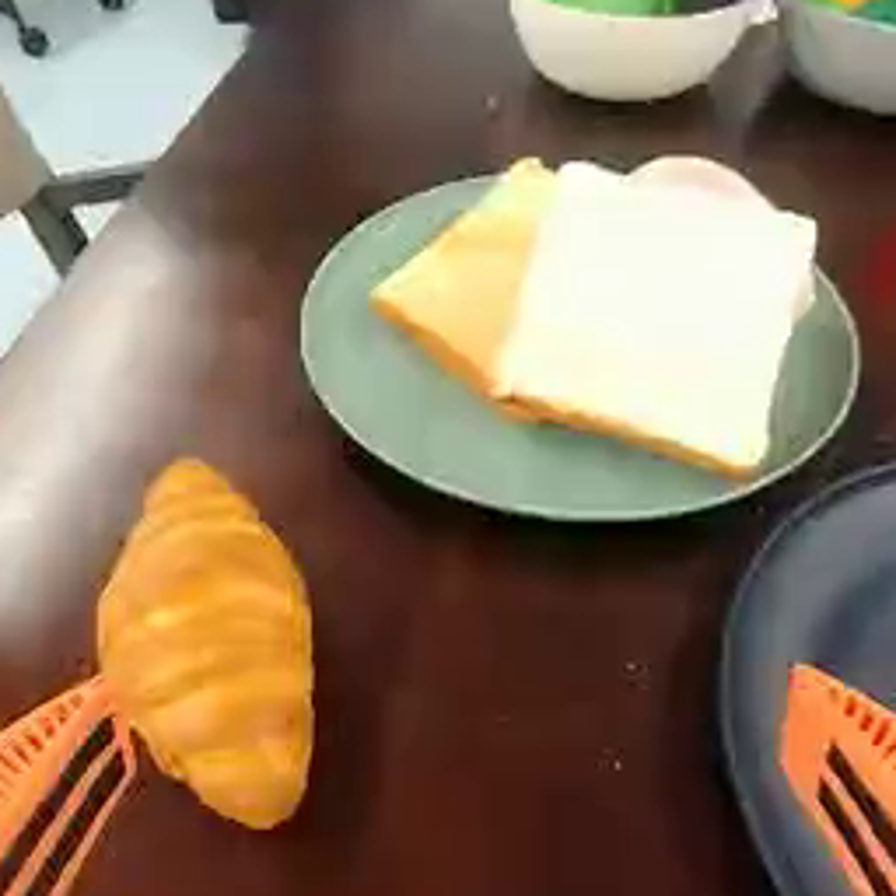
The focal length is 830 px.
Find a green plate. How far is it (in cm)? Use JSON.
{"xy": [379, 386], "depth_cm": 37.7}
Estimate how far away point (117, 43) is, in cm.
255.4
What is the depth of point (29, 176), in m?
0.698
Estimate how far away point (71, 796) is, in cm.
15.5
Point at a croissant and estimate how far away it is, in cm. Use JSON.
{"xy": [201, 607], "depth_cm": 23.5}
